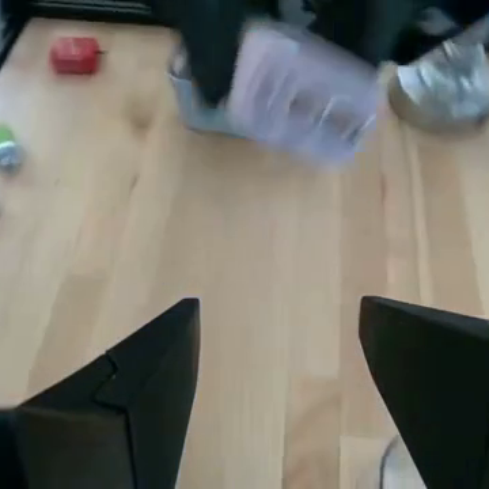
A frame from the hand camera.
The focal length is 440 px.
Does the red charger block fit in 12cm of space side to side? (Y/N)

Y

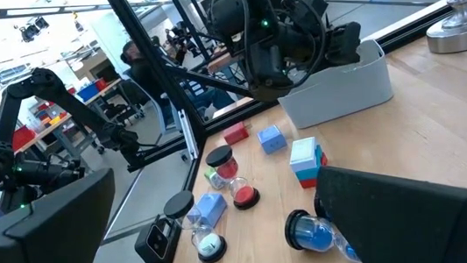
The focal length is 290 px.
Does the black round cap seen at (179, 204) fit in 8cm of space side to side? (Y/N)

Y

